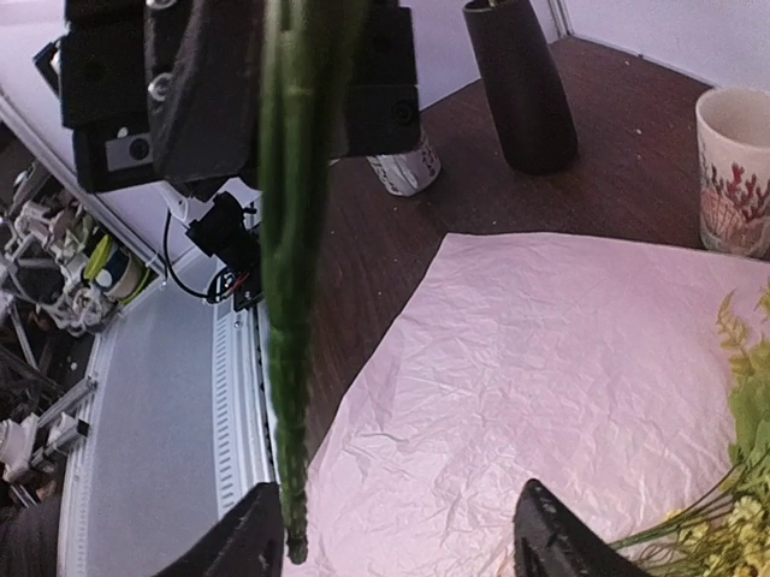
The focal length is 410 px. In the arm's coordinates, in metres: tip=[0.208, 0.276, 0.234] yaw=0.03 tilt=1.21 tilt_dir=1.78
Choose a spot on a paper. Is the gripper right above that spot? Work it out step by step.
Paper: pixel (557, 360)
Spot straight below the gripper: (528, 552)
Error right in the picture ~ 0.050 m
Error up in the picture ~ 0.149 m
Picture right, in the arm's axes = (cos(yaw), sin(yaw)) = (cos(0.03), sin(0.03)) = (1.000, 0.030)
Picture up, in the arm's axes = (-sin(yaw), cos(yaw)) = (-0.030, 1.000)
Move = error right * picture right + error up * picture up = 0.050 * (1.000, 0.030) + 0.149 * (-0.030, 1.000) = (0.046, 0.150) m
New position = tip + move = (0.208, 0.276) + (0.046, 0.150) = (0.254, 0.426) m
Distance to move = sqrt(0.046**2 + 0.150**2) = 0.157 m
Lined up (within 0.02 m)? 0.157 >= 0.02, so no
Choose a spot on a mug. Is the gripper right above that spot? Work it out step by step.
Mug: pixel (726, 225)
Spot straight below the gripper: (528, 552)
Error right in the picture ~ 0.230 m
Error up in the picture ~ 0.189 m
Picture right, in the arm's axes = (cos(yaw), sin(yaw)) = (cos(0.03), sin(0.03)) = (1.000, 0.030)
Picture up, in the arm's axes = (-sin(yaw), cos(yaw)) = (-0.030, 1.000)
Move = error right * picture right + error up * picture up = 0.230 * (1.000, 0.030) + 0.189 * (-0.030, 1.000) = (0.224, 0.196) m
New position = tip + move = (0.208, 0.276) + (0.224, 0.196) = (0.432, 0.472) m
Distance to move = sqrt(0.224**2 + 0.196**2) = 0.298 m
Lined up (within 0.02 m)? 0.298 >= 0.02, so no
